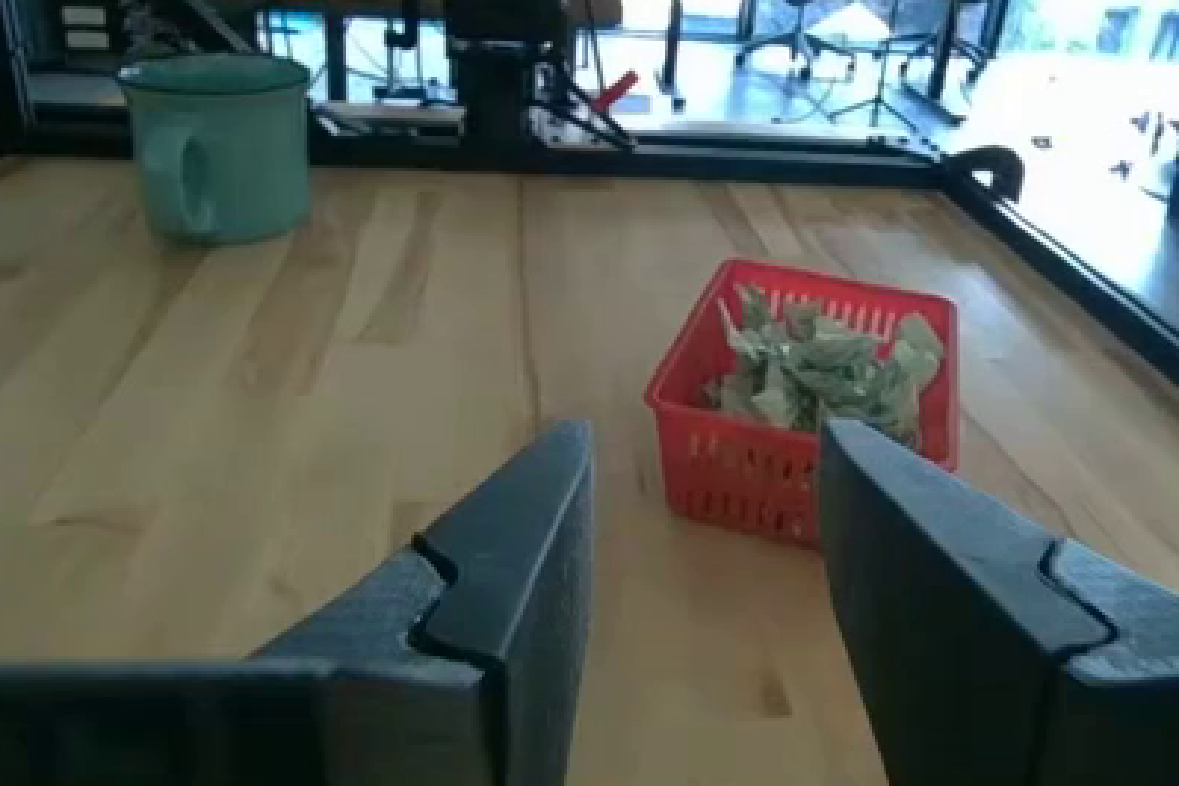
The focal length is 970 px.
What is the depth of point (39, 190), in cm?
63.8
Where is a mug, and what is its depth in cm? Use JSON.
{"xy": [217, 104], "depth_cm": 54.1}
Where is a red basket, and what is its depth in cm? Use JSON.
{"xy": [737, 462], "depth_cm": 35.5}
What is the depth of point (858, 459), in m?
0.095
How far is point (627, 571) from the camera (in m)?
0.350
